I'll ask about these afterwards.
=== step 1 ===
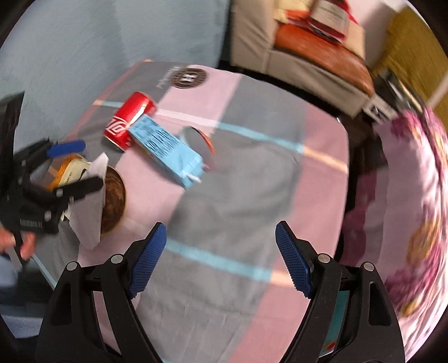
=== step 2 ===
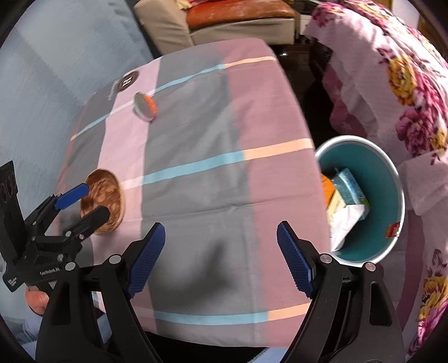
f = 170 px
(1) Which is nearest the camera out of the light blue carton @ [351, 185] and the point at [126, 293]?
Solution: the point at [126, 293]
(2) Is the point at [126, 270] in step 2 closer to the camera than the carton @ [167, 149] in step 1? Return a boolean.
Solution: true
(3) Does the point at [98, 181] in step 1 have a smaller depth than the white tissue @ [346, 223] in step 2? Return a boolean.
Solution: true
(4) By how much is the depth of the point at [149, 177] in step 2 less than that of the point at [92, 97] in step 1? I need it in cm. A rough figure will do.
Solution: 9 cm
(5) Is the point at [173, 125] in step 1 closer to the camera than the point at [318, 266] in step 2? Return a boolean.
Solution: false
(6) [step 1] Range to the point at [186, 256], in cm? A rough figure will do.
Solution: 21 cm
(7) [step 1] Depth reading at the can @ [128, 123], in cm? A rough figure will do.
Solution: 22 cm
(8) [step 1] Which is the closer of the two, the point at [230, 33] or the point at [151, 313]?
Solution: the point at [151, 313]
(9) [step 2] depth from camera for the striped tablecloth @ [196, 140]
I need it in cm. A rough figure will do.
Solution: 24 cm
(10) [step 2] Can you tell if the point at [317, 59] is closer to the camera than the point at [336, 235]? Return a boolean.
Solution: false
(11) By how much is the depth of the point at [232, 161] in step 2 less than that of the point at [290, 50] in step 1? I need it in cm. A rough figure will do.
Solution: 43 cm
